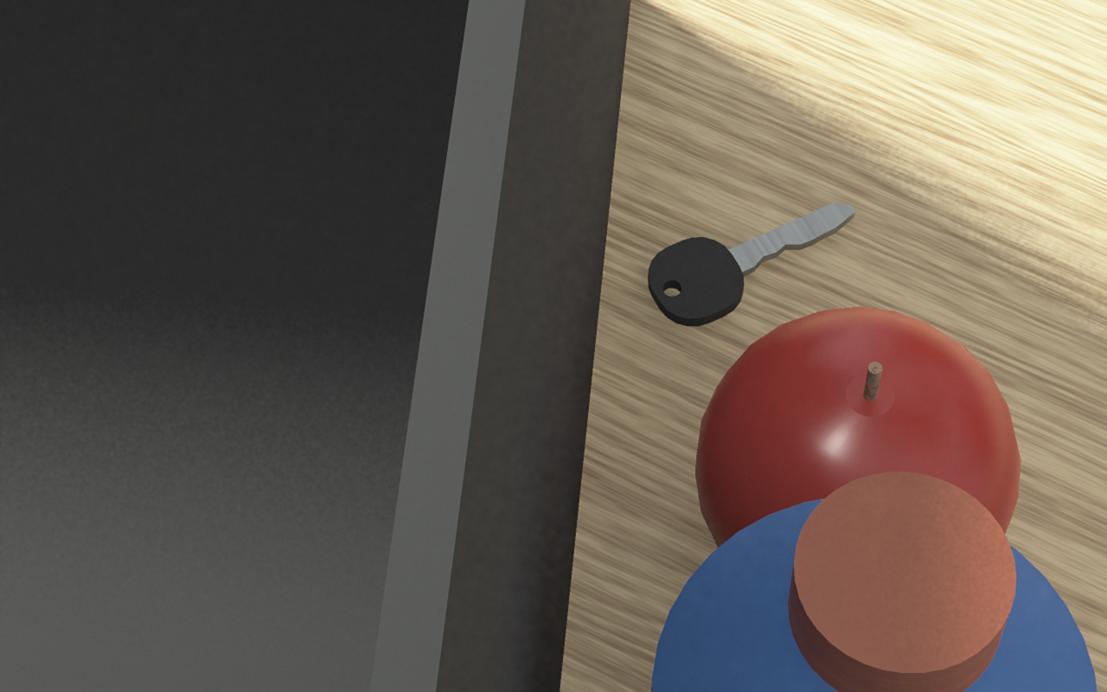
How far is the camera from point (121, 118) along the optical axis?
550 mm

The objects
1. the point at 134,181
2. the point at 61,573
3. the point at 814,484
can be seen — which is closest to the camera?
the point at 814,484

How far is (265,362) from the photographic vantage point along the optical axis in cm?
51.8

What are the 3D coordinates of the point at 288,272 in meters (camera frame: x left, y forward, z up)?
(0.057, 0.529, 0.016)

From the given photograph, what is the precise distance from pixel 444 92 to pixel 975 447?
16.1 centimetres

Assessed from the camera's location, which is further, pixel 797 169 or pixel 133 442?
pixel 797 169

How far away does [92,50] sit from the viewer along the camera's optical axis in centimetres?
56.0

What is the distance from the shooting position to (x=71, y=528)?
50.0cm

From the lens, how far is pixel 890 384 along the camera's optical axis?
17.75 inches

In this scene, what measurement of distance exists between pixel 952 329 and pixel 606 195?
0.257 ft

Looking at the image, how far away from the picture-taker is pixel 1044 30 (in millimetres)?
561

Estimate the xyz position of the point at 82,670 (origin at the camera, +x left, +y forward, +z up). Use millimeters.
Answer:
(92, 484, -64)

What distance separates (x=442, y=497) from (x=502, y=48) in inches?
2.31

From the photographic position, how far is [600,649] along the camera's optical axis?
1.599 ft

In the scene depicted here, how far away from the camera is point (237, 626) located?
48.8 cm

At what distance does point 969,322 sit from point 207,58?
18.0 centimetres

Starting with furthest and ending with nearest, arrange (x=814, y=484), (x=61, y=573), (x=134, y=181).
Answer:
(x=134, y=181) → (x=61, y=573) → (x=814, y=484)

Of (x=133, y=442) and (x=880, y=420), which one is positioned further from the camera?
(x=133, y=442)

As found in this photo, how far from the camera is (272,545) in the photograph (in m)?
0.497

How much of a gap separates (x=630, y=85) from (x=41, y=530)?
0.164m

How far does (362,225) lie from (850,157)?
0.108 m

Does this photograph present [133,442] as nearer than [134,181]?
Yes

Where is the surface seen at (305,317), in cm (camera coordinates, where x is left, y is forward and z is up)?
(5.2, 52.3, 0.6)
